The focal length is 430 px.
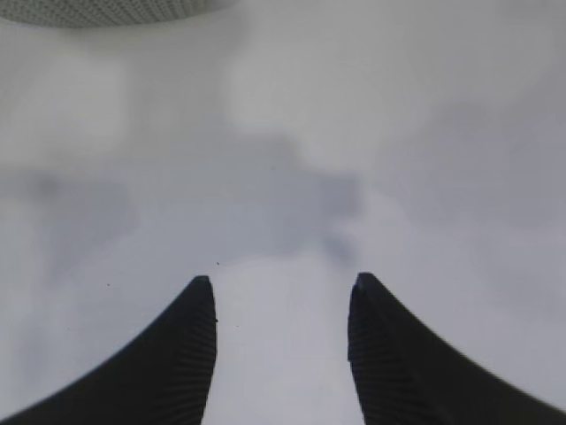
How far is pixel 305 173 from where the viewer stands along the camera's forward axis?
23.3 centimetres

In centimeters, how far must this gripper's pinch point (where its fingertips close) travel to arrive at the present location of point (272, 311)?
11.0

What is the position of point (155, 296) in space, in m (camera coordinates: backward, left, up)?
(-0.224, 0.066, -0.052)

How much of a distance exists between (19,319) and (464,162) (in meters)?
0.24

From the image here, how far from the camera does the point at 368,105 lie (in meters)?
0.24

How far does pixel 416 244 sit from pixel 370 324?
0.473 ft

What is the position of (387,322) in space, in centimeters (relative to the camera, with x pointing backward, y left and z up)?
(-9.0, -2.1, -2.6)

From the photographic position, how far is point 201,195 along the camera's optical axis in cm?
23.0

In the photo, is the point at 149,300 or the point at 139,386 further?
the point at 149,300

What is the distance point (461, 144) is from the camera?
23.8 cm

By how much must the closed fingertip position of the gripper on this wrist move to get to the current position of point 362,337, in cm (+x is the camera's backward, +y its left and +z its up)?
(1.6, -2.0, -0.9)

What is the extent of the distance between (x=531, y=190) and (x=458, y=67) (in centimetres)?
7.8

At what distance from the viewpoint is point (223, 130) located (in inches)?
9.21

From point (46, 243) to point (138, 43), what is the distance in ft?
0.38

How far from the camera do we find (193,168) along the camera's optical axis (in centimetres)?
23.1

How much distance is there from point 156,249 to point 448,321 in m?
0.16

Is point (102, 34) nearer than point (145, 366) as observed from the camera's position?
No

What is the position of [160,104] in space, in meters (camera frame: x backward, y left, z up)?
(-0.234, 0.067, 0.049)

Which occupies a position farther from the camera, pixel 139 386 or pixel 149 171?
pixel 149 171

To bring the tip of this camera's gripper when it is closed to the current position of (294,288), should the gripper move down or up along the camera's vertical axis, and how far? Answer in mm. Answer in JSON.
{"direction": "down", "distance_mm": 23}

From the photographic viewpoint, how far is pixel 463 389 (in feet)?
0.22

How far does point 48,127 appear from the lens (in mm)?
230

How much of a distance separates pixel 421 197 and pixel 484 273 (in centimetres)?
5.2

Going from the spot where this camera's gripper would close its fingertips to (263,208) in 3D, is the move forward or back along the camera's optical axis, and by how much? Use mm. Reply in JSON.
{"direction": "forward", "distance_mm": 110}

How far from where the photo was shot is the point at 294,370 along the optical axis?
0.732ft
